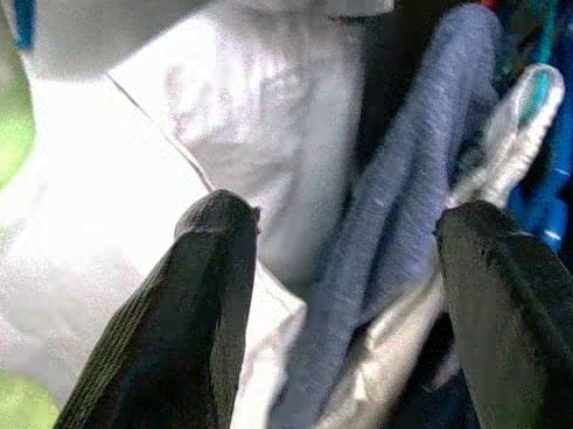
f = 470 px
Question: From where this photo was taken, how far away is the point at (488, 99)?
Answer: 20.5 centimetres.

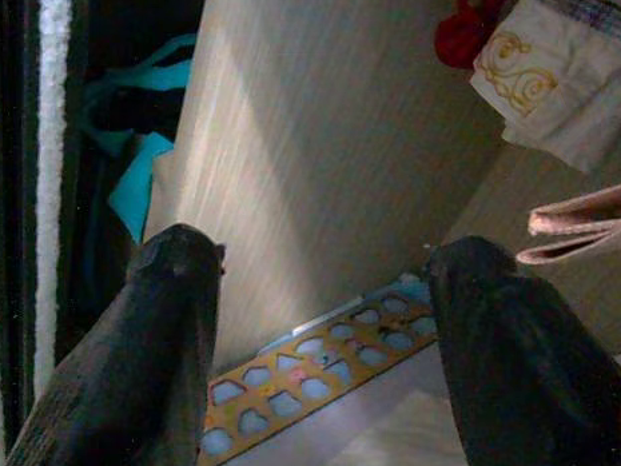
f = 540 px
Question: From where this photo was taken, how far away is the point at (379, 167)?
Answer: 49.9 centimetres.

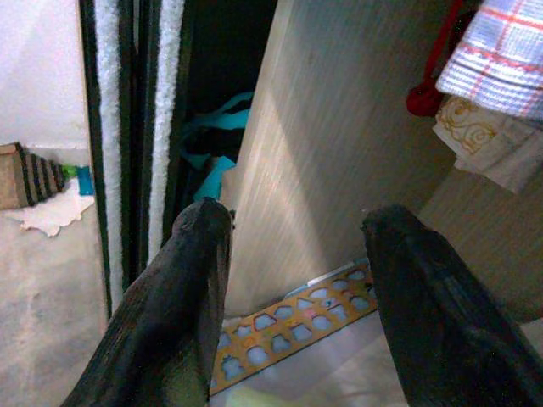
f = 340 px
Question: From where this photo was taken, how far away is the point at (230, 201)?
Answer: 39.2 centimetres.

